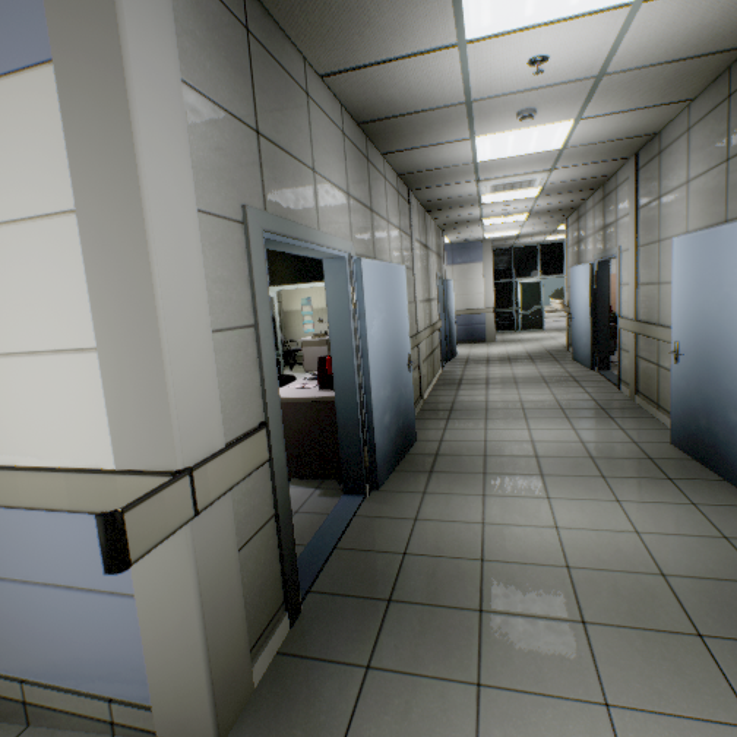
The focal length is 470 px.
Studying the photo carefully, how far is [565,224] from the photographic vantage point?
39.1ft

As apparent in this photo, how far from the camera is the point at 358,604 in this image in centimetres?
266

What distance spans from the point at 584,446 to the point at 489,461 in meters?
1.08

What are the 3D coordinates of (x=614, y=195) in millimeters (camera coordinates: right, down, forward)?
(3778, -2670, 7383)

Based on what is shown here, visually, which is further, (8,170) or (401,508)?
(401,508)

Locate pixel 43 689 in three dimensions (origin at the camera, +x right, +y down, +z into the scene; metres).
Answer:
(-1.46, 1.44, 2.04)

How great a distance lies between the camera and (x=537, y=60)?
3.36 m

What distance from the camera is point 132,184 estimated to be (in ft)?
5.00

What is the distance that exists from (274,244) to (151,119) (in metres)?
1.16

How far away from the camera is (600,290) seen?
887 cm

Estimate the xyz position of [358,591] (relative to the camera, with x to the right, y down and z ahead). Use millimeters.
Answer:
(-62, 1322, 2782)

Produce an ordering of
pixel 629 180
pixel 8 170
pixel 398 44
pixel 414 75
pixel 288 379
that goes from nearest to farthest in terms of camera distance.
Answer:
pixel 8 170 < pixel 398 44 < pixel 414 75 < pixel 288 379 < pixel 629 180

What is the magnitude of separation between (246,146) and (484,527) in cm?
292

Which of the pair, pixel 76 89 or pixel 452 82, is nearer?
pixel 76 89

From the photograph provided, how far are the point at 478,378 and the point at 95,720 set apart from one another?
27.0ft

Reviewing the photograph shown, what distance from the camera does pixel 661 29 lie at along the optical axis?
315 centimetres

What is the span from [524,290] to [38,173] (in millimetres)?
17880

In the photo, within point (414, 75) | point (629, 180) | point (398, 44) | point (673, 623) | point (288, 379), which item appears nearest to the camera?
point (673, 623)

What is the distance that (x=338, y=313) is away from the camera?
3.88 m

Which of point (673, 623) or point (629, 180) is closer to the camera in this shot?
point (673, 623)

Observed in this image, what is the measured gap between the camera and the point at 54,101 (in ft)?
5.18

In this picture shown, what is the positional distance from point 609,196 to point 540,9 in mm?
5777

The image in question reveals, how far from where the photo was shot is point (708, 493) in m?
3.78
